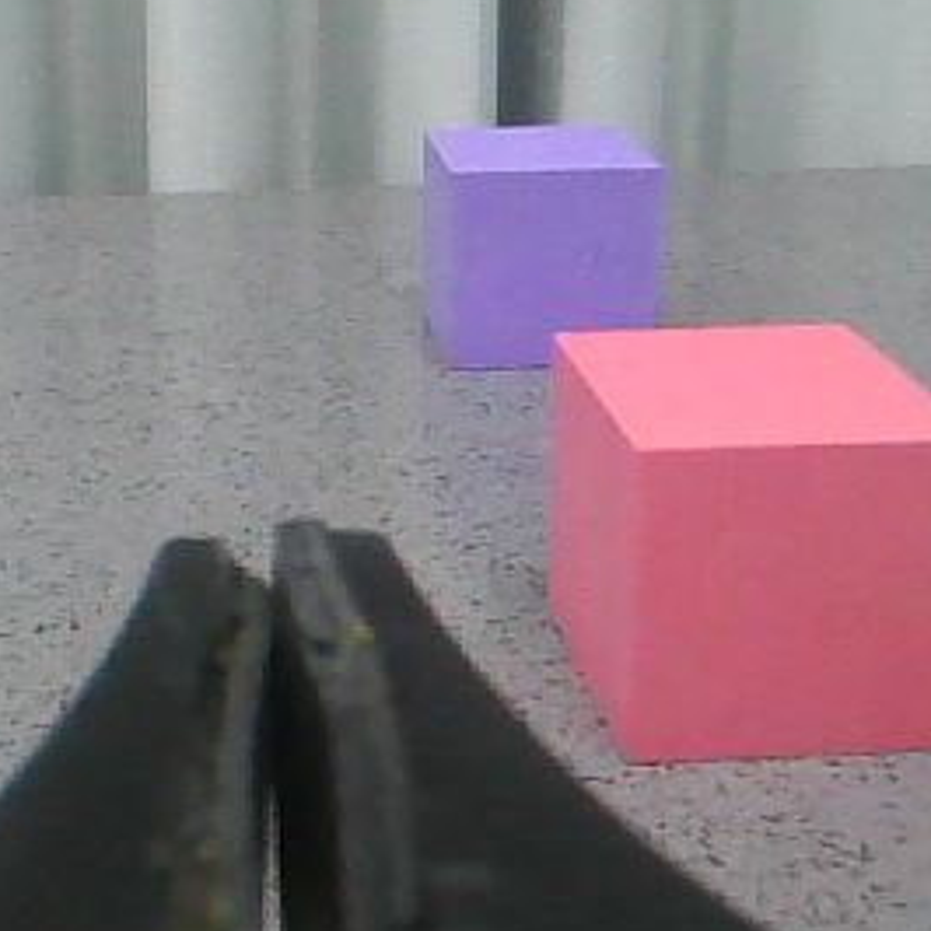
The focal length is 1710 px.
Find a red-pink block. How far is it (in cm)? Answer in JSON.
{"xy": [764, 537], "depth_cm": 29.7}
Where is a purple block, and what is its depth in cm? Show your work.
Position in the image: (540, 243)
Endpoints: (546, 127), (546, 365)
Span in pixels = 365 - 127 = 238 px
Real span ≈ 7.4 cm
Distance from the camera = focal length · real span / span in pixels = 1710 · 7.4 / 238 = 53.2 cm
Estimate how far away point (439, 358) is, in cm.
51.6
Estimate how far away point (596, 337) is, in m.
0.344
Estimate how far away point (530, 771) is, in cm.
8.2
